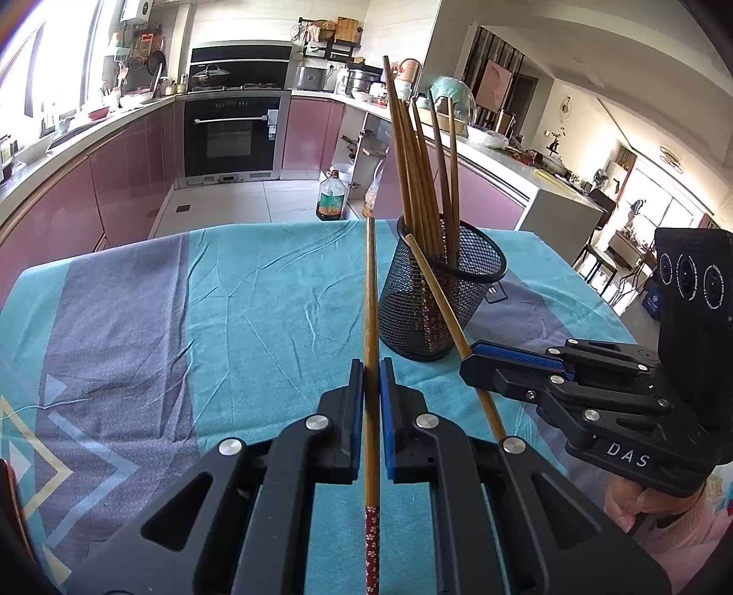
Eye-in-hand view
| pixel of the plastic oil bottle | (331, 197) |
